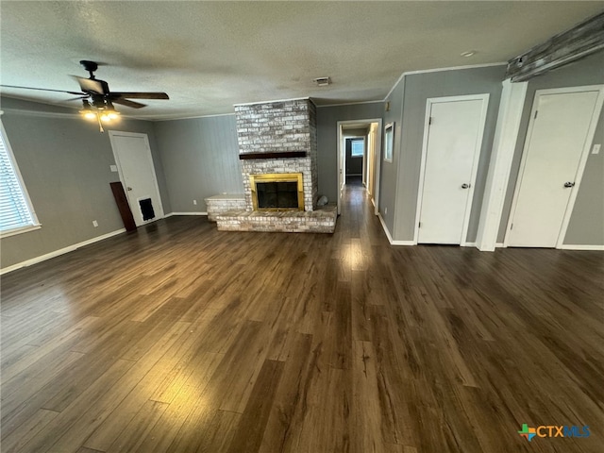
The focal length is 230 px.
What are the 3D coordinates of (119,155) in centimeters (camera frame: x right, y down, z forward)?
(-396, -154, 495)

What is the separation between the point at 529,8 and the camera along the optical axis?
66.0 inches

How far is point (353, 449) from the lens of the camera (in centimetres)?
116

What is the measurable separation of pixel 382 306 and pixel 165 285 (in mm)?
2509

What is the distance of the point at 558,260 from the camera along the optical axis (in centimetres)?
299

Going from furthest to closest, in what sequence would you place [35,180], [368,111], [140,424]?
[368,111] > [35,180] > [140,424]

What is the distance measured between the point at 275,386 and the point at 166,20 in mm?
2675

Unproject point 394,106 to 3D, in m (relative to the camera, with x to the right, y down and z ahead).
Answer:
(1.49, -1.93, 3.67)

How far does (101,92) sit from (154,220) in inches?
163

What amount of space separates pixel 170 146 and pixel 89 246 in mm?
3029

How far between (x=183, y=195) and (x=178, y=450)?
604 centimetres

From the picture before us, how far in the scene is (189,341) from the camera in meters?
1.92

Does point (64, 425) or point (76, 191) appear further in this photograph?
point (76, 191)

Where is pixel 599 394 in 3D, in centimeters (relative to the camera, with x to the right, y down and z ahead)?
(182, 102, 140)

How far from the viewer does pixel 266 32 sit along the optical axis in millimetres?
1879

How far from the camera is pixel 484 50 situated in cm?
239

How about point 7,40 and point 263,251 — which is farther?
point 263,251

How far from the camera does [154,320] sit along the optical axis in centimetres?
218

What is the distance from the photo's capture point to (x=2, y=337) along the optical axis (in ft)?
6.73

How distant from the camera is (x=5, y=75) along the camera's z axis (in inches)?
98.8

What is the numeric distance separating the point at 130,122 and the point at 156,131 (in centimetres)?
67

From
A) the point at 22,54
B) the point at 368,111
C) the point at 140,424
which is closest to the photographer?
the point at 140,424

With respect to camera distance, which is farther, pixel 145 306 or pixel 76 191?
pixel 76 191
